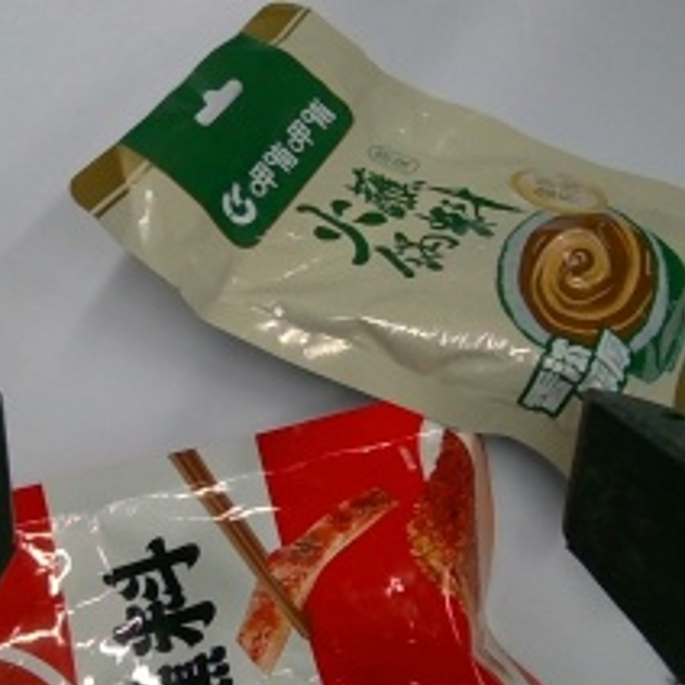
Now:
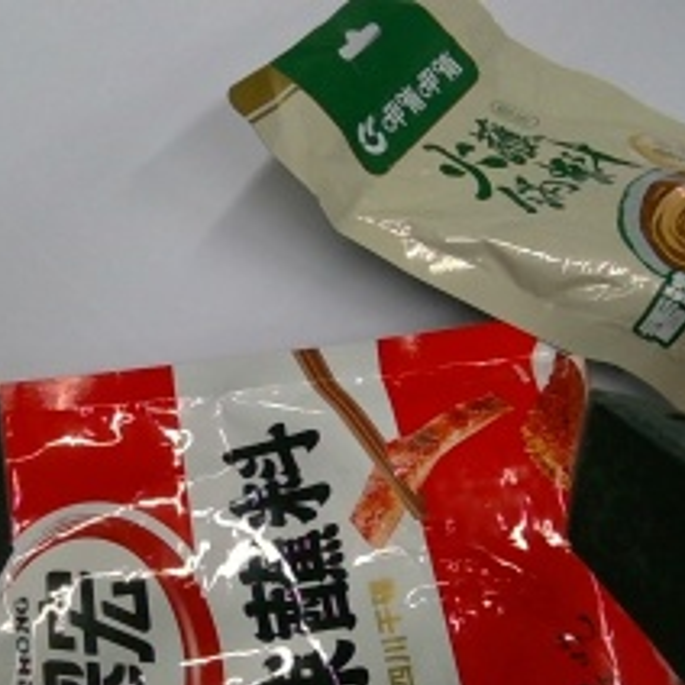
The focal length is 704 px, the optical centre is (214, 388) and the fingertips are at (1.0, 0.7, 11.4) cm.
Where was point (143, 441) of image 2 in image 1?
[18, 569]
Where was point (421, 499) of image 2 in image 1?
[307, 615]
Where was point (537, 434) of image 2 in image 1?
[423, 532]
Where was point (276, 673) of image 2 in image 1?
out of view
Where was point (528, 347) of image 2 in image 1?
[414, 426]
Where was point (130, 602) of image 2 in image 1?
out of view
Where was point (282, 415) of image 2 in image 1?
[162, 526]
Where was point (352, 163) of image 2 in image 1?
[218, 240]
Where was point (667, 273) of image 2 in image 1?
[546, 341]
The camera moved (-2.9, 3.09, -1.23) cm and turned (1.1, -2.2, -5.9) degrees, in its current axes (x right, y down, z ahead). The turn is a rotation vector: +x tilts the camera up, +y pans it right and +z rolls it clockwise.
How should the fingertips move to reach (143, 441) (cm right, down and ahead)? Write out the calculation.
In image 1: (18, 569)
Lens distortion: small
Corrected for the turn = (18, 569) rotated by (-1.1, 2.2, 5.9) degrees = (28, 562)
Shift in y = 562 − 441 = 121 px
Pixels from centre = 562 − 388 = 174 px
Depth = (focal length × move down − pixels from centre × move ahead) ÷ shift = (704 × 3.09 − 174 × (-1.23)) ÷ 121 = (2175.36 − (-214.02)) ÷ 121 = 2389.38 ÷ 121 = 19.7 cm
Right of the camera = (x − centre x) × depth ÷ focal length = (143 − 214) × 19.7 ÷ 704 = -2.0 cm
Down from the camera = (y − centre y) × depth ÷ focal length = (441 − 388) × 19.7 ÷ 704 = 1.5 cm
From the fingertips = (right, down, depth) − fingertips = (-2.0, 1.5, 19.7) − (1.0, 0.7, 11.4) = (-3.0, 0.8, 8.3) cm
Between the fingers? no
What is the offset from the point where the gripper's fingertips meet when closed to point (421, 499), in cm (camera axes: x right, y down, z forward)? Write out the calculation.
In image 1: (307, 615)
Lens distortion: small
Corrected for the turn = (307, 615) rotated by (-1.1, 2.2, 5.9) degrees = (310, 641)
Shift in y = 641 − 499 = 142 px
Pixels from centre = 641 − 388 = 253 px
Depth = (focal length × move down − pixels from centre × move ahead) ÷ shift = (704 × 3.09 − 253 × (-1.23)) ÷ 142 = (2175.36 − (-311.19)) ÷ 142 = 2486.55 ÷ 142 = 17.5 cm
Right of the camera = (x − centre x) × depth ÷ focal length = (421 − 214) × 17.5 ÷ 704 = 5.1 cm
Down from the camera = (y − centre y) × depth ÷ focal length = (499 − 388) × 17.5 ÷ 704 = 2.8 cm
From the fingertips = (right, down, depth) − fingertips = (5.1, 2.8, 17.5) − (1.0, 0.7, 11.4) = (4.1, 2.1, 6.1) cm
Between the fingers? no
